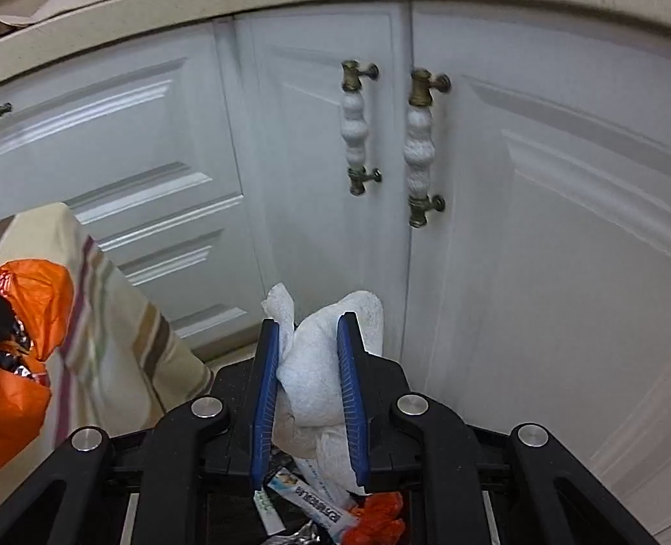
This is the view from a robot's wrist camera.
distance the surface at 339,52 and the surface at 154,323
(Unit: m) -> approx. 0.410 m
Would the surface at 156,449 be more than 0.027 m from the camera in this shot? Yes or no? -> yes
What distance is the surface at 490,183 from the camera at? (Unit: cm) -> approx. 24.4 cm
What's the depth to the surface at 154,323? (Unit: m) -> approx. 0.497 m
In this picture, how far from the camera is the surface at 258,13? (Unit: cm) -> approx. 42.9 cm
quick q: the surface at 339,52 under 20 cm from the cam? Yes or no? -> no
